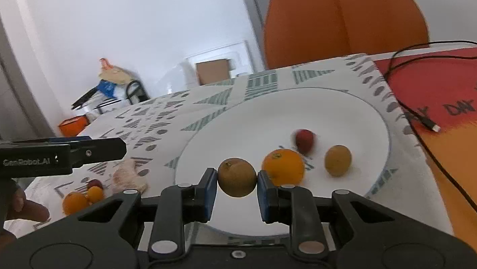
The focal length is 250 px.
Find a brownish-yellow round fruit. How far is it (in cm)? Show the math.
Pixel: (237, 178)
Edges: (237, 158), (237, 197)
Apparent size = 197 − 158 = 39 px
Physical size ≈ 2.1 cm
Depth = focal length × physical size / apparent size = 250 × 2.1 / 39 = 13.5 cm
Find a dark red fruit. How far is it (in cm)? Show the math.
Pixel: (305, 139)
Edges: (304, 129), (304, 155)
Apparent size = 155 − 129 = 26 px
Physical size ≈ 2.6 cm
Depth = focal length × physical size / apparent size = 250 × 2.6 / 26 = 25.0 cm
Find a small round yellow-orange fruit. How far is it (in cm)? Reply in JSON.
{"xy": [75, 201], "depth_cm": 26.0}
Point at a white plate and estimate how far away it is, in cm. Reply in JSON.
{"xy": [260, 125], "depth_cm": 30.1}
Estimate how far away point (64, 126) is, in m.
2.175
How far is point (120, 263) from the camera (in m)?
0.046
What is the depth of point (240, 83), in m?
0.483
